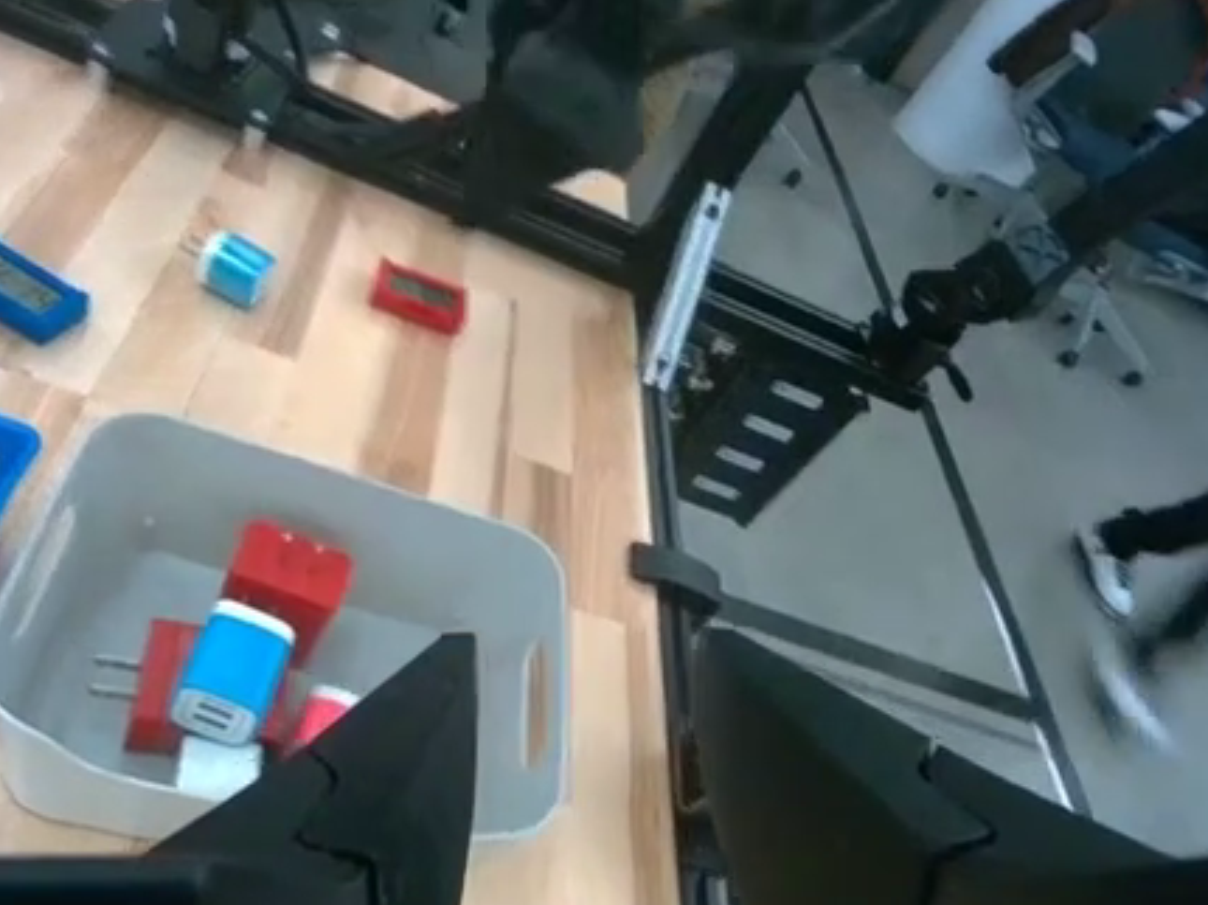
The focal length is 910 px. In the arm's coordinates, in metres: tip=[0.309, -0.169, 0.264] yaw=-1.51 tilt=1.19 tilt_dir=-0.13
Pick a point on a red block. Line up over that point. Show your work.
Red block: at (287, 571)
Spot straight below the gripper: below the image
Gap right in the image ≈ -0.017 m
Gap up in the image ≈ 0.177 m
Image right, in the arm's axes = (cos(yaw), sin(yaw)) = (cos(-1.51), sin(-1.51)) = (0.061, -0.998)
Image up, in the arm's axes = (-sin(yaw), cos(yaw)) = (0.998, 0.061)
Move = gap right · image right + gap up · image up = -0.017 · (0.061, -0.998) + 0.177 · (0.998, 0.061) = (0.176, 0.028) m
New position = tip + move = (0.309, -0.169) + (0.176, 0.028) = (0.485, -0.141) m
Length of the move = √(0.176² + 0.028²) = 0.178 m
Lined up already (within 0.02 m)? 0.178 ≥ 0.02, so no
